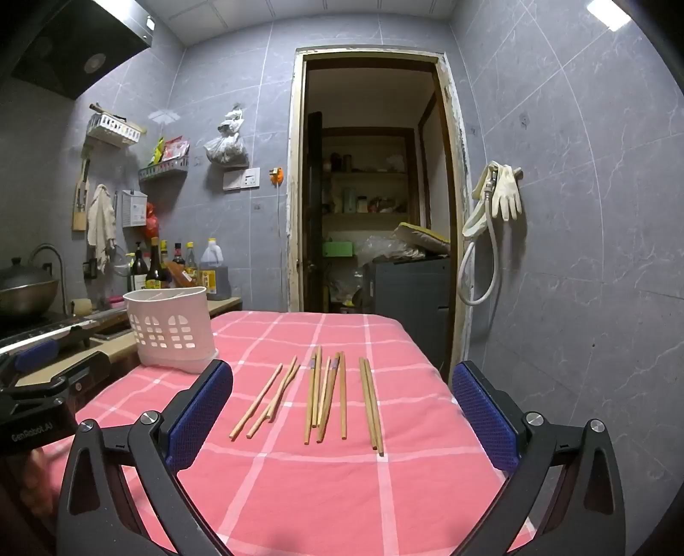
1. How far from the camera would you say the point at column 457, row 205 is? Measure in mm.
I'd say 1023 mm.
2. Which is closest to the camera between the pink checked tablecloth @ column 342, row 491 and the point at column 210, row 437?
The pink checked tablecloth @ column 342, row 491 is in front.
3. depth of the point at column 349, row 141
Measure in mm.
Its depth is about 2208 mm.
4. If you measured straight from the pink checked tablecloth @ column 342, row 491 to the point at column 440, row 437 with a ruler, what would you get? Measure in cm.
About 11.1 cm apart.
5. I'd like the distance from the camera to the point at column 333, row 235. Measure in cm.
Roughly 233.3 cm.
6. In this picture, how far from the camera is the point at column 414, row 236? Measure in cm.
It's roughly 142.5 cm from the lens.
